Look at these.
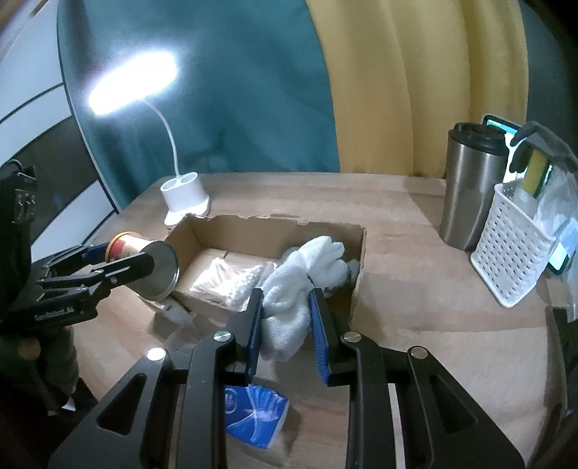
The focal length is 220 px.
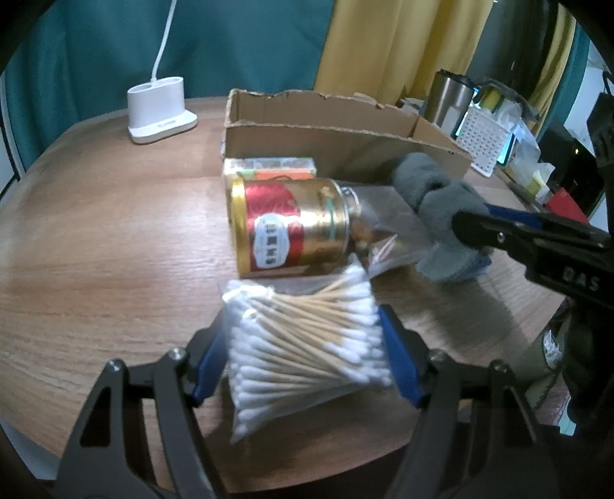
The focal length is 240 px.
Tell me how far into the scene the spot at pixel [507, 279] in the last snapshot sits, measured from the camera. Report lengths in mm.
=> Its depth is about 185 millimeters.
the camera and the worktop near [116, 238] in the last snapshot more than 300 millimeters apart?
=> Nope
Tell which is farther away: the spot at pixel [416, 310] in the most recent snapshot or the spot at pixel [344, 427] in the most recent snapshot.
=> I'd go with the spot at pixel [416, 310] in the most recent snapshot.
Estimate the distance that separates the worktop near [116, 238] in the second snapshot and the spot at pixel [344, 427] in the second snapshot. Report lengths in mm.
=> Approximately 204 millimeters.
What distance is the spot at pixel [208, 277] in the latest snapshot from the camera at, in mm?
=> Around 140 millimeters.
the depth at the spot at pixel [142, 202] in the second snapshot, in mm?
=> About 172 millimeters.
